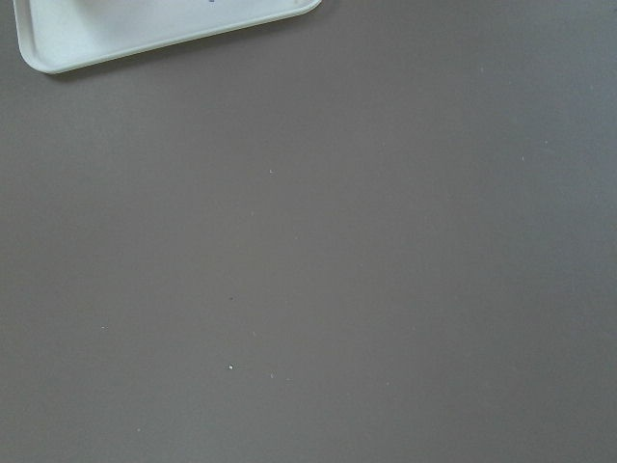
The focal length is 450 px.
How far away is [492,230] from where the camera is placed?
0.39 meters

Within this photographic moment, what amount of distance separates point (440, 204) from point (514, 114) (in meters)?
0.10

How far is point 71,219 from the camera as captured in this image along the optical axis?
43.0 centimetres

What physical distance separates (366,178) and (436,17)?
0.16 meters

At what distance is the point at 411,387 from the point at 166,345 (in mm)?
223

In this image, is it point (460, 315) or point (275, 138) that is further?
point (275, 138)

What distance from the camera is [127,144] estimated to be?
0.43 metres

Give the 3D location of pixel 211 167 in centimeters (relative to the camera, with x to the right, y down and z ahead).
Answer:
(-9.1, -6.3, 42.0)

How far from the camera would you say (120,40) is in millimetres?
432

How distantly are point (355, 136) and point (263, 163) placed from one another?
0.09m

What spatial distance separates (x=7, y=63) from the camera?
44.8 cm

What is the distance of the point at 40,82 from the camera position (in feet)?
1.45

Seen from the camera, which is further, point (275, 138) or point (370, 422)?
point (275, 138)

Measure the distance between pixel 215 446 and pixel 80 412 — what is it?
131 mm

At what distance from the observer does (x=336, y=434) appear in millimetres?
392

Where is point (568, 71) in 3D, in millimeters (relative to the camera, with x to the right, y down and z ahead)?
(230, -144, 396)

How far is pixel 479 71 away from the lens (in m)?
0.40

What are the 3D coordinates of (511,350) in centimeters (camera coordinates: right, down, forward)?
(17.3, 10.0, 38.4)

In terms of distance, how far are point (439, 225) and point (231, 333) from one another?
210mm

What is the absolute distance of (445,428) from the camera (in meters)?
0.38
